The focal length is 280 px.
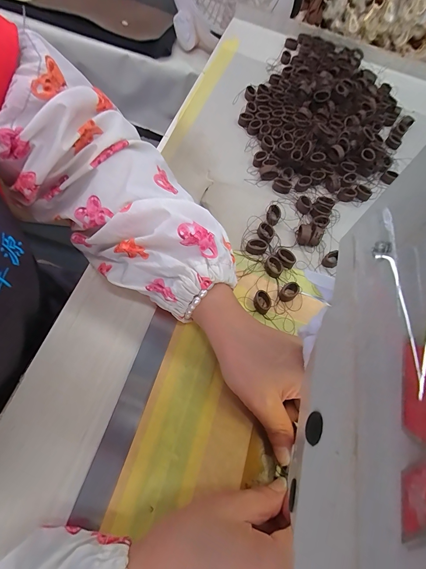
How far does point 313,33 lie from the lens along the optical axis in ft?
1.66

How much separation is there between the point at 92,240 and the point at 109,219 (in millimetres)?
26

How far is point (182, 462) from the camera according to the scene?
19.4cm

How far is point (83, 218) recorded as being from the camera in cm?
21.1

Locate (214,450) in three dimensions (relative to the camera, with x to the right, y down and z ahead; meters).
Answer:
(0.001, 0.126, 0.201)

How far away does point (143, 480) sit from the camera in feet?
0.61

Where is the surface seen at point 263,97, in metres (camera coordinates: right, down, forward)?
(0.070, -0.261, 0.403)

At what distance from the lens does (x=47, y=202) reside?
0.22 m

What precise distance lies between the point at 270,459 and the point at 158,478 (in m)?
0.09

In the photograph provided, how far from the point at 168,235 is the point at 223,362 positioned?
0.326ft

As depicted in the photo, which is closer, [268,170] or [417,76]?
[268,170]

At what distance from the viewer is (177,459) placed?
0.20 meters

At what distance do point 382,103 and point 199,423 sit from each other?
53.2cm

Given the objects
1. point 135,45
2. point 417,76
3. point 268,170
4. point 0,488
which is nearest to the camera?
point 0,488

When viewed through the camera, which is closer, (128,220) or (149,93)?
(128,220)

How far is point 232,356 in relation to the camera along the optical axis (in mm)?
193

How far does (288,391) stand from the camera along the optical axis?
0.19 m

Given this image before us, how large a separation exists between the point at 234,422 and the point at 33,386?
16.1 centimetres

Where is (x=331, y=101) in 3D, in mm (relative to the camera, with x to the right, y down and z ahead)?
(165, -254, 402)

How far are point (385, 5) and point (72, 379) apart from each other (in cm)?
101.6

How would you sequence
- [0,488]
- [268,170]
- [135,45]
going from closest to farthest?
[0,488] → [268,170] → [135,45]

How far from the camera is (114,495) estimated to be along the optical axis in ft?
0.59

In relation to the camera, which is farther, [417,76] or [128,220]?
[417,76]
